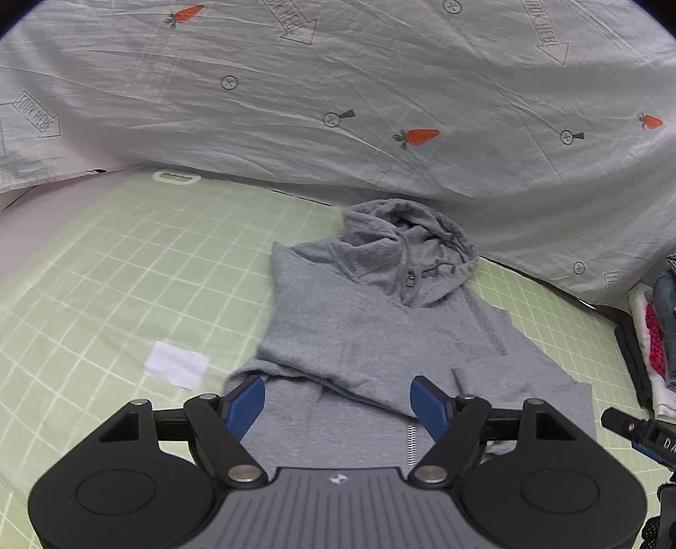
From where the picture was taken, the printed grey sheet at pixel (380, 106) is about 16.7 inches away.
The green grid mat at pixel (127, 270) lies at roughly 12.6 inches from the camera.
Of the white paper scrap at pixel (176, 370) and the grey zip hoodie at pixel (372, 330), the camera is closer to the white paper scrap.
